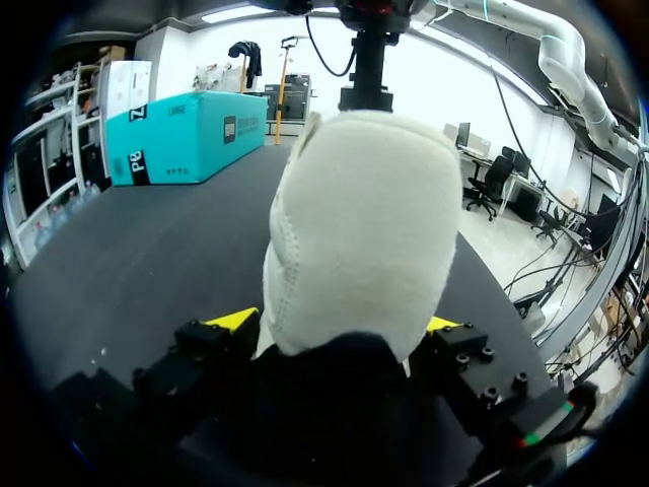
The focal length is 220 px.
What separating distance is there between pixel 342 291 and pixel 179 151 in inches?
14.12

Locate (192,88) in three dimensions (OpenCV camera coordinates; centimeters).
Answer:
(-215.7, -235.9, 220.4)

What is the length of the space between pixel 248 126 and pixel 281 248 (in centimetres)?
52.5

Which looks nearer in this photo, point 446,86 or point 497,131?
point 446,86

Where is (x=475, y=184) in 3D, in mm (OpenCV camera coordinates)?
(2116, -792, 2505)

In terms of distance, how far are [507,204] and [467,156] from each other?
5.897 feet

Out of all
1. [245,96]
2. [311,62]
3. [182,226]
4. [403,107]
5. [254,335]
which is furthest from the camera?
[403,107]

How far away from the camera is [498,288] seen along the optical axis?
17.5 cm

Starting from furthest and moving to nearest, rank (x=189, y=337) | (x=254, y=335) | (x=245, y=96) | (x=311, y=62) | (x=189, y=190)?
(x=311, y=62)
(x=245, y=96)
(x=189, y=190)
(x=254, y=335)
(x=189, y=337)

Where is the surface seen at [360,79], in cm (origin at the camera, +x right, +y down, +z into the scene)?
(1.8, -9.2, 9.7)

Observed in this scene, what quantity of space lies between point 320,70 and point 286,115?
84.6cm

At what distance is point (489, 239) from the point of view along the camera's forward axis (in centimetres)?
194.0

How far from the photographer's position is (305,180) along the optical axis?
0.175 feet

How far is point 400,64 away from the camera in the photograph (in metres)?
2.163

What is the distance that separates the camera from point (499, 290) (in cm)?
17.3

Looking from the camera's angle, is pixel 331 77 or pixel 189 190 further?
pixel 331 77

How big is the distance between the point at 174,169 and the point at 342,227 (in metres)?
0.369

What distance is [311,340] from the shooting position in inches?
2.51

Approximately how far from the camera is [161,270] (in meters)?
0.141

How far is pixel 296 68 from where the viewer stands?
2172 mm

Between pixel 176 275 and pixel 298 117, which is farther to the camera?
pixel 298 117

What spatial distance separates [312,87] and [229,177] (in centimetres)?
279.9

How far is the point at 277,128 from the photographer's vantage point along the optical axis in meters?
2.152
